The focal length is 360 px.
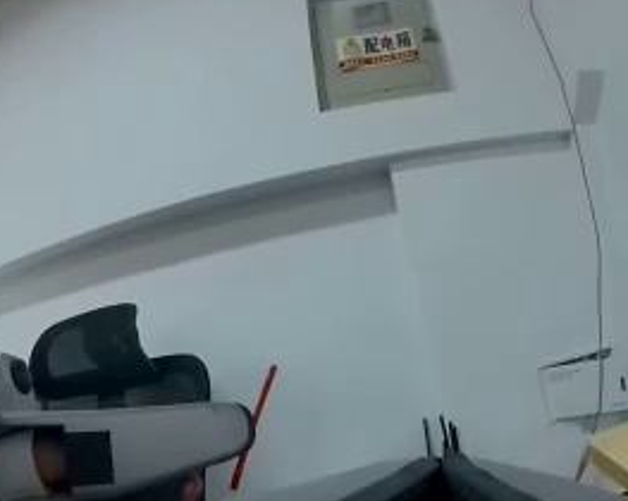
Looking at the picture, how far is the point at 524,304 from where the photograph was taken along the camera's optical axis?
0.998 metres

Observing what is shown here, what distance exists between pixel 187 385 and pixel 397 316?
27.50 inches

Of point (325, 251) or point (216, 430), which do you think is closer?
point (216, 430)

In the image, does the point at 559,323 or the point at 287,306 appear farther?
the point at 287,306

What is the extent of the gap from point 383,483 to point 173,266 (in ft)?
4.661

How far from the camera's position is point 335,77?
1.240m

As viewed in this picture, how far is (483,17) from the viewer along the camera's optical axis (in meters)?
1.119

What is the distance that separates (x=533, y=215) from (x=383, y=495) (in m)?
1.186

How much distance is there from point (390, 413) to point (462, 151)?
92.3 cm

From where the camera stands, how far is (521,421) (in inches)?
37.28

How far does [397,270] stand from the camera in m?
1.192

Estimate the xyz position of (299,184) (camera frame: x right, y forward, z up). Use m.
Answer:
(-0.053, 1.274, 0.223)

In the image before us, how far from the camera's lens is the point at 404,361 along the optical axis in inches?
45.10

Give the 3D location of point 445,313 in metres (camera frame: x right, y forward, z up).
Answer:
(0.399, 1.058, -0.197)

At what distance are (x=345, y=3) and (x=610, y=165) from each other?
1159 millimetres

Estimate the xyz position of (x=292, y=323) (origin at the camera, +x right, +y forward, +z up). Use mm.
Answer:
(-78, 1258, -246)

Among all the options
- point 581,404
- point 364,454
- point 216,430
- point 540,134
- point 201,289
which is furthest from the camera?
point 201,289

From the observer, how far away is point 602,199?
96.1 cm

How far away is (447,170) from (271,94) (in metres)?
0.652

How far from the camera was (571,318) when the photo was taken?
94.9 centimetres

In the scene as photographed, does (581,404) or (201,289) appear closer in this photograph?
(581,404)

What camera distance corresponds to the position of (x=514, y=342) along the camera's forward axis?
99.1 centimetres

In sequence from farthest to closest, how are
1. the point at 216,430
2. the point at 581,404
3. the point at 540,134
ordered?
1. the point at 540,134
2. the point at 581,404
3. the point at 216,430
